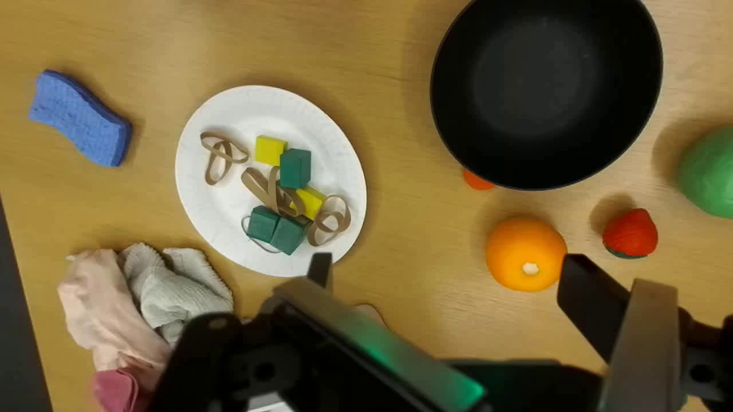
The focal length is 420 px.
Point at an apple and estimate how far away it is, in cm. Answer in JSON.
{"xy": [710, 171], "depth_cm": 34.4}
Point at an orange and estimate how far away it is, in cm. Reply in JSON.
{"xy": [524, 255], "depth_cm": 39.7}
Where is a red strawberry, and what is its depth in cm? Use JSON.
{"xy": [630, 232], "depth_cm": 39.4}
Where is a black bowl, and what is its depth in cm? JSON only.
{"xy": [544, 91], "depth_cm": 39.3}
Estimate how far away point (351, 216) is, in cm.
48.9
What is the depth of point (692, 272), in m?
0.425
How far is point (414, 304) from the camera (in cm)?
52.4
